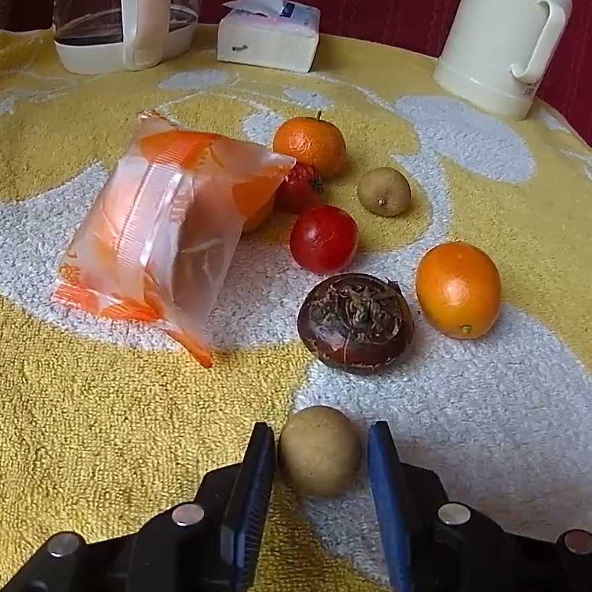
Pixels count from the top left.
[INFO] lens-to-red tomato located at (323, 235) distance: 17.1 cm
[INFO] breadth of the red tomato located at (323, 235): 2.8 cm
[INFO] more remote of the kettle located at (516, 4) and the orange plastic bag: the kettle
